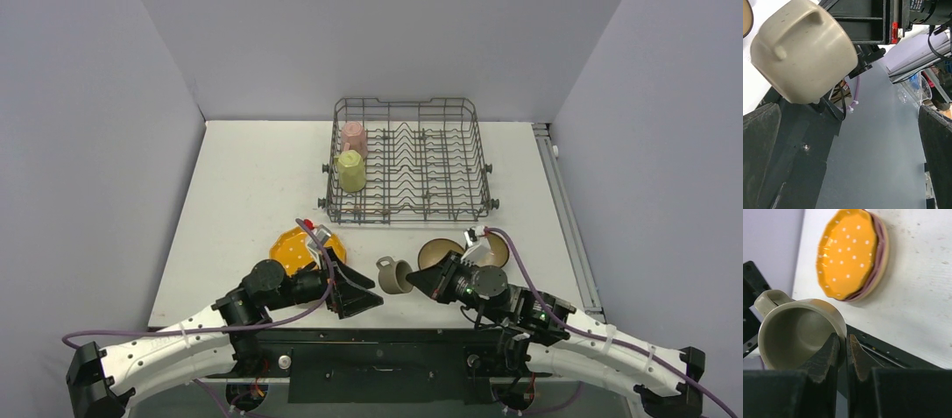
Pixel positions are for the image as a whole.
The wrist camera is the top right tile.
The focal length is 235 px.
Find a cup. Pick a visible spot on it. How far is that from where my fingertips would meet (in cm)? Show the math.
Where the fingertips would meet: pixel (848, 108), depth ~ 14.9 cm
Cup: pixel (801, 49), depth ~ 13.7 cm
Forward = object depth - fingertip depth = 13.7 - 14.9 = -1.2 cm
Right of the fingertips ~ -2.7 cm
Down from the fingertips ~ -3.6 cm
Total distance = sqrt(forward**2 + right**2 + down**2) = sqrt((-1.2)**2 + (-2.7)**2 + (-3.6)**2) = 4.7 cm
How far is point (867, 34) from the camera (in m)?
0.221
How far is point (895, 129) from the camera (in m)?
0.704
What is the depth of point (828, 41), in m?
0.143
